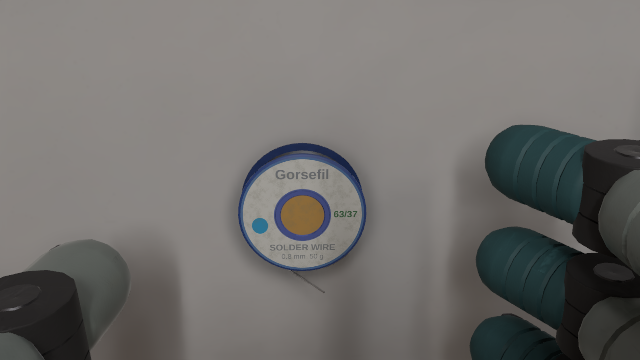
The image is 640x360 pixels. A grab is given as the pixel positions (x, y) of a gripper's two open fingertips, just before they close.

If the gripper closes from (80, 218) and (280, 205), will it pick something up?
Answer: No

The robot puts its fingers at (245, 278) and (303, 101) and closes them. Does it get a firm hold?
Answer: Yes

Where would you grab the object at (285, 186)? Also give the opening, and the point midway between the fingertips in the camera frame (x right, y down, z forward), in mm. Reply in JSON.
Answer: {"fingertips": [[216, 203], [386, 201]], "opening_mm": 75, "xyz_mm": [-8, 10, 253]}

